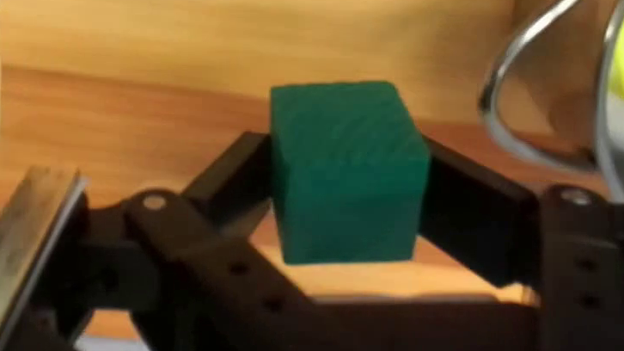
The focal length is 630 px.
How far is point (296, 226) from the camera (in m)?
0.14
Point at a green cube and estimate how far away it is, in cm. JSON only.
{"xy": [350, 149], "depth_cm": 13.4}
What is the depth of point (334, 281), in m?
0.25
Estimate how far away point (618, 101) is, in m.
0.20
